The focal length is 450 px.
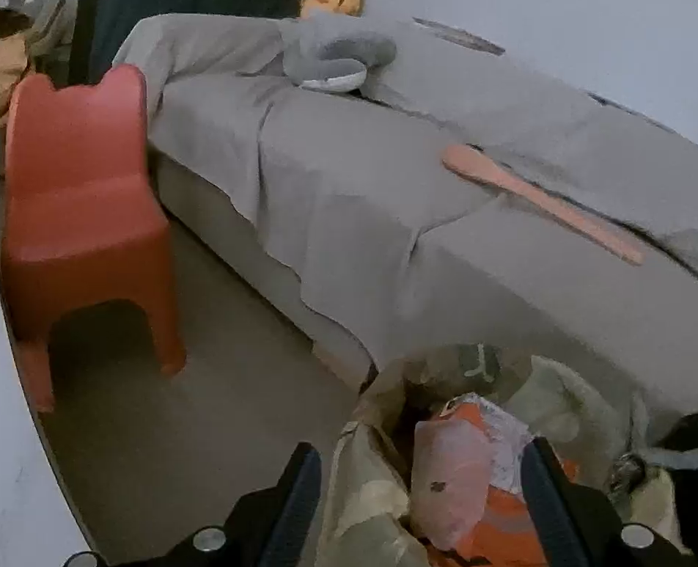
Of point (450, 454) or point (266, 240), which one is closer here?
point (450, 454)

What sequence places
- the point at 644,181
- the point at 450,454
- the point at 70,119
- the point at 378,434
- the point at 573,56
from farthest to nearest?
the point at 573,56 → the point at 644,181 → the point at 70,119 → the point at 378,434 → the point at 450,454

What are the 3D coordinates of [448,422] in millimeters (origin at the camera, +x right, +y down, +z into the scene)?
(50, 71, 218)

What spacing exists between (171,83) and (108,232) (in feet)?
2.338

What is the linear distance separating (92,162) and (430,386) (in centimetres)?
85.1

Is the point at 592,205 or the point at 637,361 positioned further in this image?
the point at 592,205

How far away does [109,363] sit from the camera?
85.3cm

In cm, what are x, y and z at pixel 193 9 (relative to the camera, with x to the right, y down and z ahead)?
(-60.4, -101.8, 137.0)

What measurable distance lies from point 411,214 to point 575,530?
0.663m

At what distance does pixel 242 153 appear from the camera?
92.2cm

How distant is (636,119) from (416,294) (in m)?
0.775

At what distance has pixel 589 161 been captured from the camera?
99.9cm

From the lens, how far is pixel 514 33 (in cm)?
127.0

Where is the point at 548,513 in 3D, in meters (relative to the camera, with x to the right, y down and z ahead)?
(0.045, 0.052, 0.086)

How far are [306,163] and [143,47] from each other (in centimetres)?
88.5

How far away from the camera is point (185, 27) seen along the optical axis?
4.033ft

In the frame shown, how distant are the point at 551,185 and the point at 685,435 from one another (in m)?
0.803

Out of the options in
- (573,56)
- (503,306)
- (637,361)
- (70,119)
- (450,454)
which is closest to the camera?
(450,454)

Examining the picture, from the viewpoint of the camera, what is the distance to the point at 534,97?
3.528 ft

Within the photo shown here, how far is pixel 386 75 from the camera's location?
4.453 feet

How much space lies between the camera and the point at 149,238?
725 millimetres

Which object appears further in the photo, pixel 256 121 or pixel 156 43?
pixel 156 43

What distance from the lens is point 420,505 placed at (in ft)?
0.634
